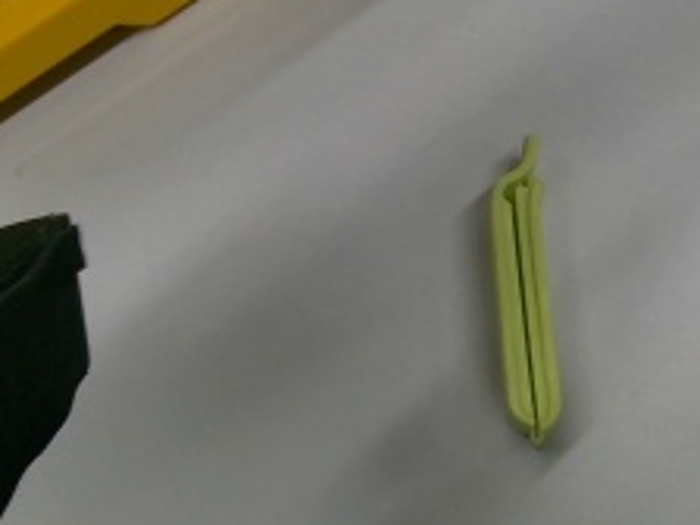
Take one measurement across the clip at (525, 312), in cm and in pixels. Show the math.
Actual size: about 6.0 cm
Edges: (512, 171), (537, 442)
Apparent size = sqrt((537 - 512)^2 + (442 - 171)^2) = 272 px
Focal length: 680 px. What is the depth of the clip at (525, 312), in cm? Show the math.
Depth = focal length * actual size / apparent size = 680 * 6.0 / 272 = 15.0 cm
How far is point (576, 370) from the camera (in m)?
0.15
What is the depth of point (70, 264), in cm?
9.0
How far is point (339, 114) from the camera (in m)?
0.18
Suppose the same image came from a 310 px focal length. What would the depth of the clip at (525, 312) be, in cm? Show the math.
Depth = focal length * actual size / apparent size = 310 * 6.0 / 272 = 6.8 cm
